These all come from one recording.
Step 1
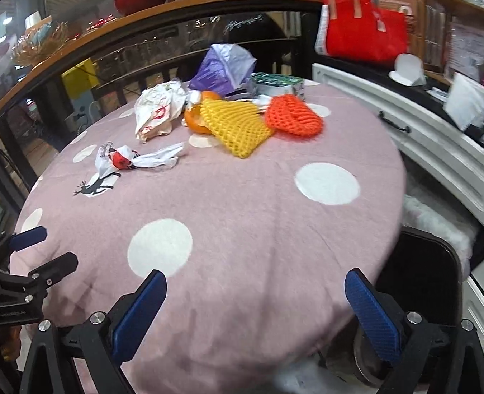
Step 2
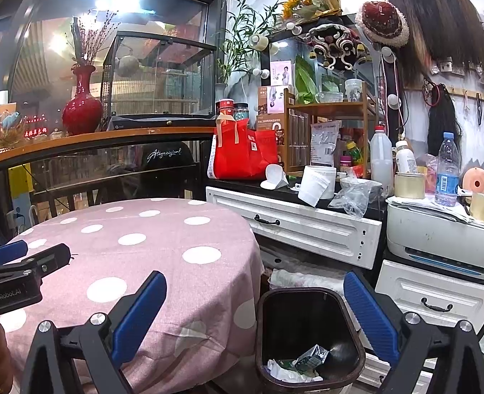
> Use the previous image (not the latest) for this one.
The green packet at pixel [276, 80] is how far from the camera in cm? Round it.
37
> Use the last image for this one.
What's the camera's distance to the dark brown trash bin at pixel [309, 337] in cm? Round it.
54
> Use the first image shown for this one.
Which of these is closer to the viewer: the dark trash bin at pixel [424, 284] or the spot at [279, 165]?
spot at [279, 165]
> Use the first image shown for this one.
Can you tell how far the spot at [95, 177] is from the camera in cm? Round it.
31
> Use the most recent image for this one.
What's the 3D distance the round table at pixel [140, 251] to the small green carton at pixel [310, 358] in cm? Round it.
49
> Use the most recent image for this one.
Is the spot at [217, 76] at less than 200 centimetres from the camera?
Yes
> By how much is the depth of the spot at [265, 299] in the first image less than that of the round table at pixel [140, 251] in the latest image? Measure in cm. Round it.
26
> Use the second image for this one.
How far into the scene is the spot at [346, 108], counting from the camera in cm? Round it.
71
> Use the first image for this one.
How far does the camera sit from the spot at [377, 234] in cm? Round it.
17
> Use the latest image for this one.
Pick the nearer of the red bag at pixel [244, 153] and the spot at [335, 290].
spot at [335, 290]
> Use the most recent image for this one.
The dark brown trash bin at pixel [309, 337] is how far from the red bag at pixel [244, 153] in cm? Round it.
72
